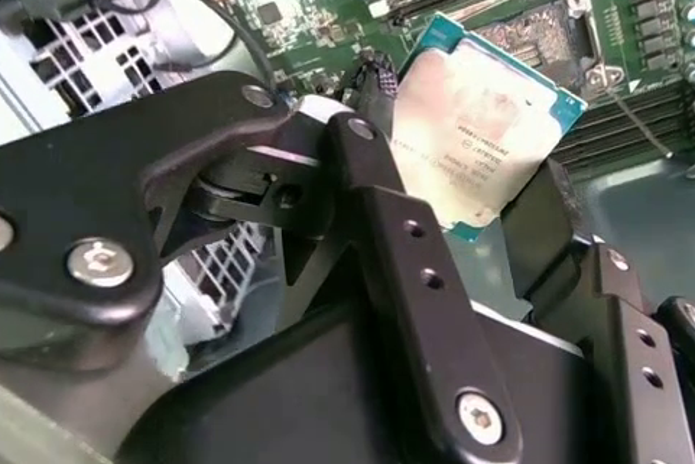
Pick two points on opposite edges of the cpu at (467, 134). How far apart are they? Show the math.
Physical span ~ 4.4 cm
Endpoints: (396, 90), (532, 175)
Apparent span = sqrt((532 - 396)**2 + (175 - 90)**2) = 160 px
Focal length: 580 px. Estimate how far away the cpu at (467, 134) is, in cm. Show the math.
Depth = focal length * physical span / apparent span = 580 * 4.4 / 160 = 15.9 cm
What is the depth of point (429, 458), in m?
0.060
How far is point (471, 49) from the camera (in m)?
0.143
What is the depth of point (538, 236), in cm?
14.4
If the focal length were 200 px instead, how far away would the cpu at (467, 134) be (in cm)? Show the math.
Depth = focal length * physical span / apparent span = 200 * 4.4 / 160 = 5.5 cm
